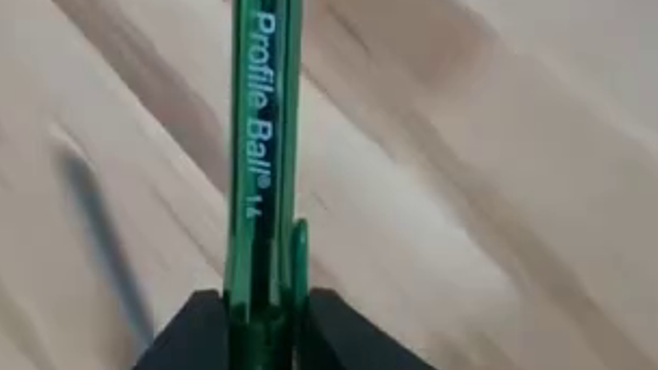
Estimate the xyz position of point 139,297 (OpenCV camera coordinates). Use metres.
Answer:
(-0.065, 0.038, 0.232)

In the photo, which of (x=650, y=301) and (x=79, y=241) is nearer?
(x=650, y=301)

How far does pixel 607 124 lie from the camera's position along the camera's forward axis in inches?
7.58

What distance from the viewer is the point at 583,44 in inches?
7.72

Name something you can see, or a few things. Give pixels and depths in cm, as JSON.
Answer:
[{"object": "green pen", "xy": [258, 96], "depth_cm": 9.5}]

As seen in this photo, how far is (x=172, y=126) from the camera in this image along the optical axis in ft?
0.770

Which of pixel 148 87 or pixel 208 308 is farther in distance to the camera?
pixel 148 87

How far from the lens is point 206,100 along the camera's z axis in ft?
0.759

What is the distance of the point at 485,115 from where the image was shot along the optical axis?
0.202 metres

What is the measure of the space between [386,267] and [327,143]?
4.1 centimetres

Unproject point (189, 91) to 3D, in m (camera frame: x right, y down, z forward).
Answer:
(-0.047, -0.031, 0.234)

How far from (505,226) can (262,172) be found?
11.5 centimetres

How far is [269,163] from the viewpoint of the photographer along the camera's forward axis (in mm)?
96

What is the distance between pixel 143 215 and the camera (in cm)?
23.5

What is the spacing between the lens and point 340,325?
3.69 inches

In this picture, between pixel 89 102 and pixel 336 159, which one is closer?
pixel 336 159

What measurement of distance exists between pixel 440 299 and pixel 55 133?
0.493ft

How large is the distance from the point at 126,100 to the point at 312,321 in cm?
17.0
